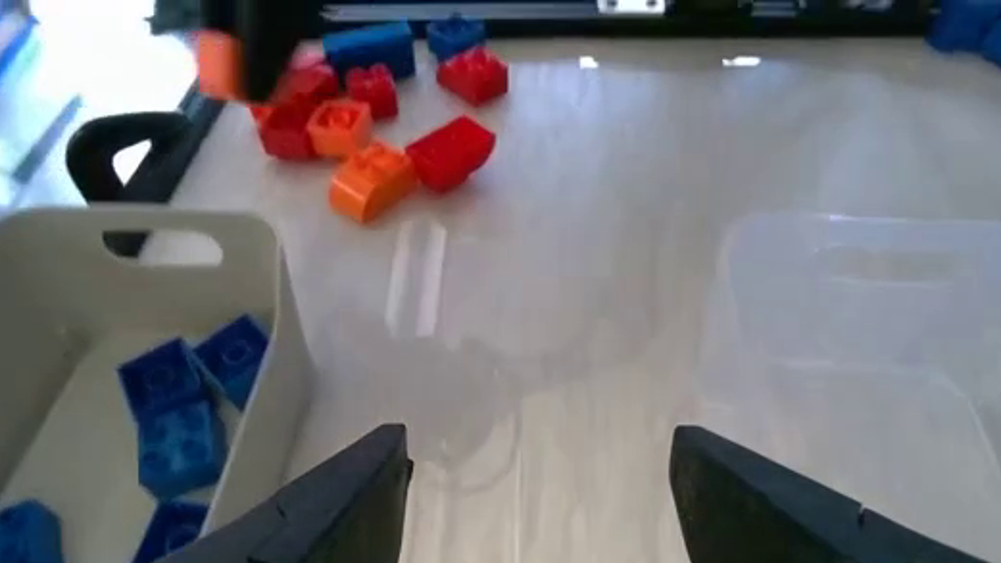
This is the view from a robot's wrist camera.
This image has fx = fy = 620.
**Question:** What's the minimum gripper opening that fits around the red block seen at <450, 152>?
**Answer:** 3.5cm.

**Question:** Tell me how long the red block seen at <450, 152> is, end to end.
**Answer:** 5.2cm.

